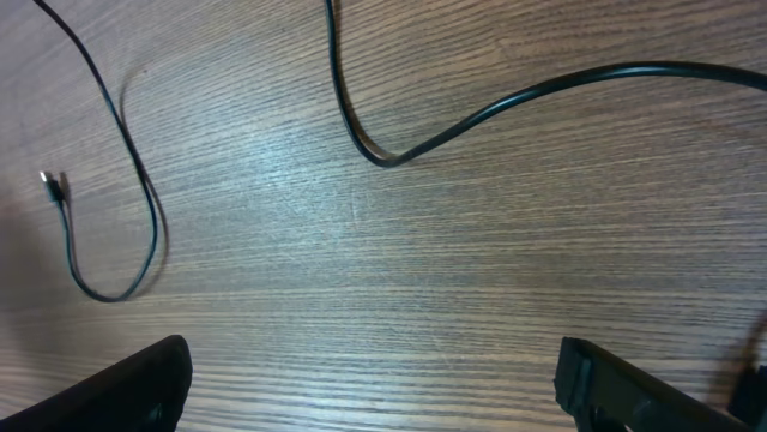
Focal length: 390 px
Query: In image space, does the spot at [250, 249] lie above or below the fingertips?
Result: Above
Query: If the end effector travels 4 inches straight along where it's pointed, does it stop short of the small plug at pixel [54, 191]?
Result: Yes
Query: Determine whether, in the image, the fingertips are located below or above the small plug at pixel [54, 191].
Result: Below
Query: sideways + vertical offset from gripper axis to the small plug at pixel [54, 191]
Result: 248 millimetres left, then 34 millimetres down
